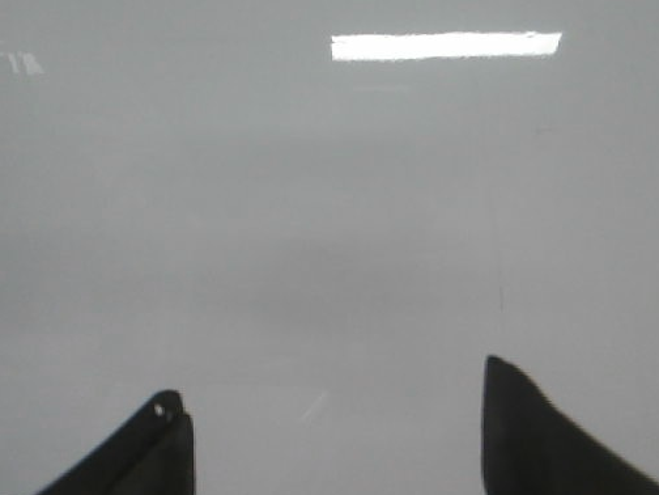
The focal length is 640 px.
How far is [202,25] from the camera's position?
357 mm

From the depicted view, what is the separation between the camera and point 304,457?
0.422 metres

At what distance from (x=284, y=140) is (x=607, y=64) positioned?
7.00 inches

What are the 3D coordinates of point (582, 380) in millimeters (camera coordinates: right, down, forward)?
(153, 80, 392)

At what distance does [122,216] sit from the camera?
38.9 centimetres

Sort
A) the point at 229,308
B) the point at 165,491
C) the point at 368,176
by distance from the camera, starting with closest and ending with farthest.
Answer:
1. the point at 165,491
2. the point at 368,176
3. the point at 229,308

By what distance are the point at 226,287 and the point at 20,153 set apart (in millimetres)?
145

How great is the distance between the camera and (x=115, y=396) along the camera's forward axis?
0.422 metres

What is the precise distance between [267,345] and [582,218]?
0.201m

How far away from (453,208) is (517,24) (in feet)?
0.337

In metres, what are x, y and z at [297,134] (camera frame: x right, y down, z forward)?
(-0.018, -0.064, 0.367)

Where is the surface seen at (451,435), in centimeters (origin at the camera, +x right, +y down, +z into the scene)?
(7.7, 11.9, 40.8)

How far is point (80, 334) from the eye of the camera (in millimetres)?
412

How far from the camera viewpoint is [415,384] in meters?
0.400

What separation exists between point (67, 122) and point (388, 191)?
19.2 cm

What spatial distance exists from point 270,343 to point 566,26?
0.807 feet

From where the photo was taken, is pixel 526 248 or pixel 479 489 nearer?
pixel 526 248

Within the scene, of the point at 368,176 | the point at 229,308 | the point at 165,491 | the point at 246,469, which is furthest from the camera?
the point at 246,469

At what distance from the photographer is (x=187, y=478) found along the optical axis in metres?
0.109

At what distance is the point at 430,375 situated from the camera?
1.306ft

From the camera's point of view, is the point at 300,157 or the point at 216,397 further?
the point at 216,397

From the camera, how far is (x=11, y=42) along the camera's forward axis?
370mm
